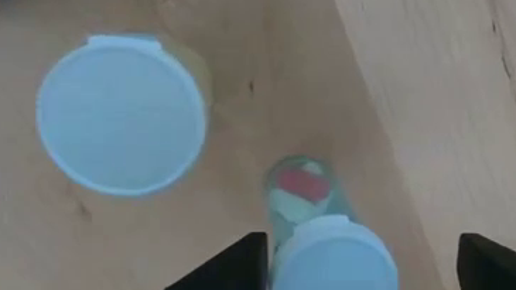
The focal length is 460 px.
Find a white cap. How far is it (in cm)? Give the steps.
Pixel: (120, 101)
Endpoints: (63, 58), (181, 176)
Apparent span = √((181 - 63)² + (176 - 58)²) = 167 px
Actual span ≈ 2.5 cm
Distance = focal length · actual span / apparent span = 460 · 2.5 / 167 = 6.9 cm
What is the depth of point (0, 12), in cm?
11.8
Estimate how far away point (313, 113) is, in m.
0.14
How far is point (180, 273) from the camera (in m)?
0.15
